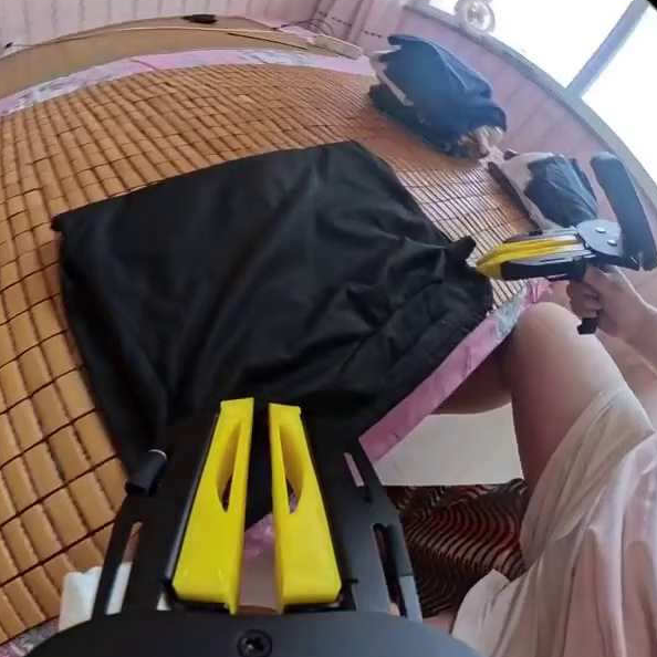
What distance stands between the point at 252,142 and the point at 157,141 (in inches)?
5.69

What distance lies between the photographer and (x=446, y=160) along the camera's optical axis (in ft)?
2.250

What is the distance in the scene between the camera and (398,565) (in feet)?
0.195

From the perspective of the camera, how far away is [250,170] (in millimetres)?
382

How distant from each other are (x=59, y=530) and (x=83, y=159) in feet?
1.486

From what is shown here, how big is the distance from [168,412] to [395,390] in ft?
0.670

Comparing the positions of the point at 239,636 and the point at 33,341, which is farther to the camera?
the point at 33,341

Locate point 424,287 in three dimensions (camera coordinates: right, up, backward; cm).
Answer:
(11.6, 5.2, -37.6)

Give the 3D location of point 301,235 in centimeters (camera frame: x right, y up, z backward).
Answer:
(-2.7, 10.4, -34.3)

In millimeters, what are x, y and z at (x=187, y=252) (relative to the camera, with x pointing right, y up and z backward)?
(-131, 78, -279)

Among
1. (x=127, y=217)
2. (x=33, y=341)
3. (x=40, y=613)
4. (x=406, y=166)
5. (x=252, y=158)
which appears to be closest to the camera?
(x=40, y=613)

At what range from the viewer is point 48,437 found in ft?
0.521

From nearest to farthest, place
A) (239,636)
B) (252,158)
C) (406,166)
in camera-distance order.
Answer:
(239,636) < (252,158) < (406,166)

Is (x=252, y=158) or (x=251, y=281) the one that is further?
(x=252, y=158)

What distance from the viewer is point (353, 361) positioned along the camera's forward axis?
287 mm

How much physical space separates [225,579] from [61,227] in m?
0.356

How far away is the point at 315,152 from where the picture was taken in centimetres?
45.9

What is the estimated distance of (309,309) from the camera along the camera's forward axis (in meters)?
0.295

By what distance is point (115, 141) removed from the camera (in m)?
0.356

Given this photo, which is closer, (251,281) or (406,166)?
(251,281)

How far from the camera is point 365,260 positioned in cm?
35.9

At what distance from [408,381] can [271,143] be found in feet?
1.381

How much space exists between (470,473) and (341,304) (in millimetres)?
1273
